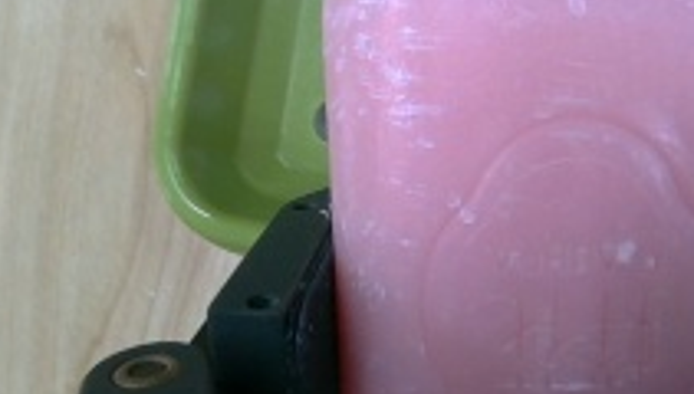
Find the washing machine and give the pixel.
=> There isn't a washing machine in this view.
